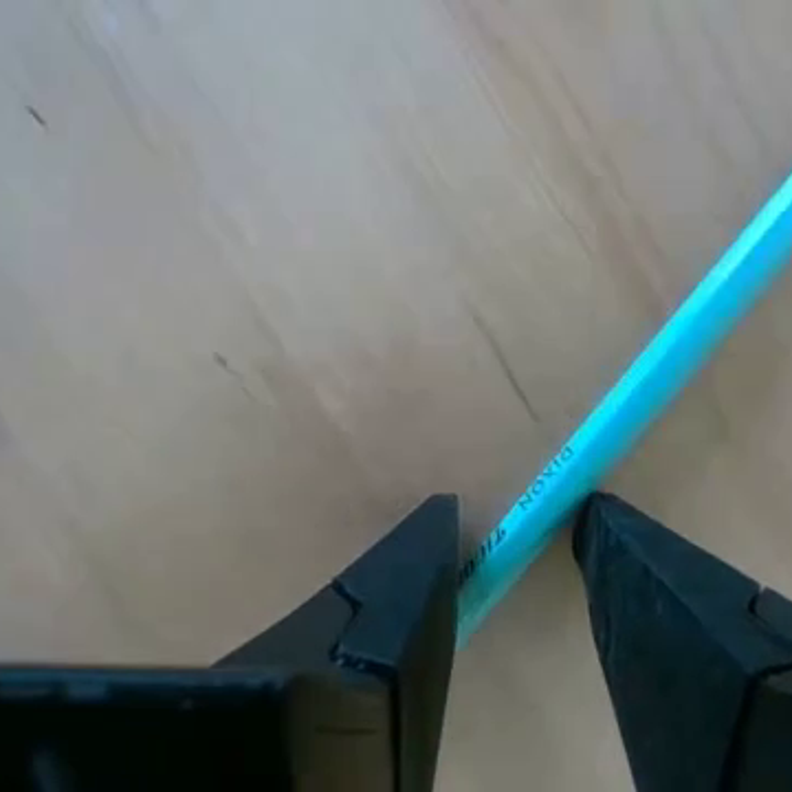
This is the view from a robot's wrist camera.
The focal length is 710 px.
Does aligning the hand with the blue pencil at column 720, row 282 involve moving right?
Yep.
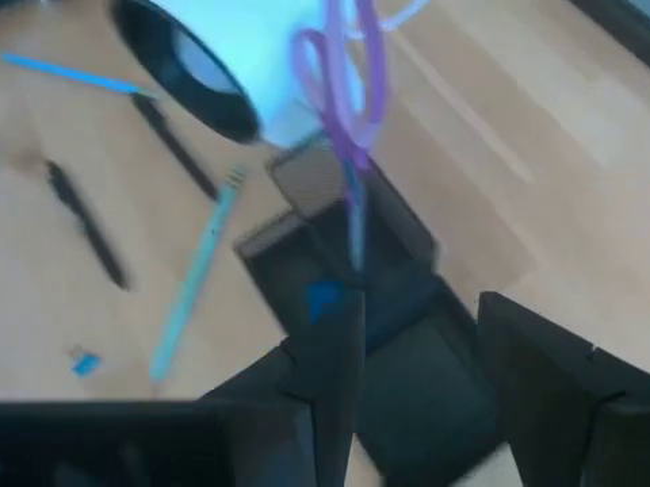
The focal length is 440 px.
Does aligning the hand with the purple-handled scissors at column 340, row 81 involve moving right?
Nope.
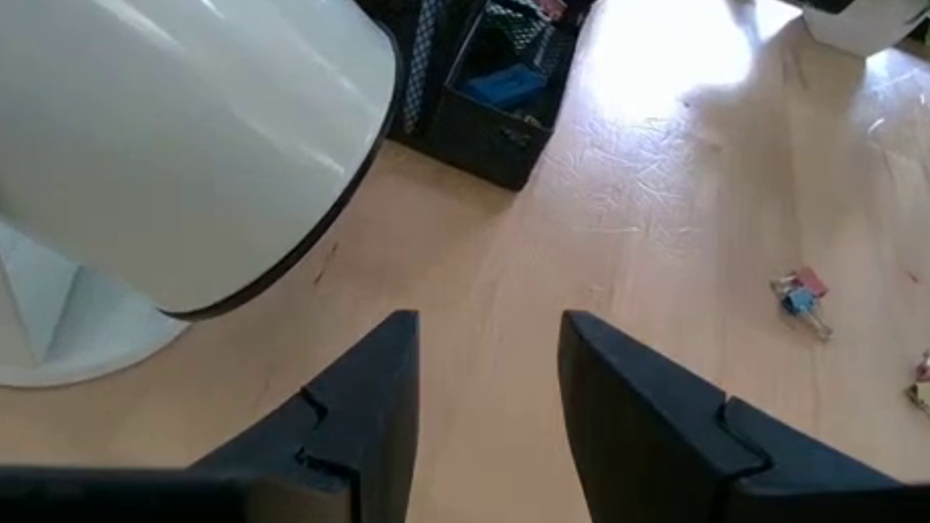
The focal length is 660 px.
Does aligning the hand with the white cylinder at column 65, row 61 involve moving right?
Nope.
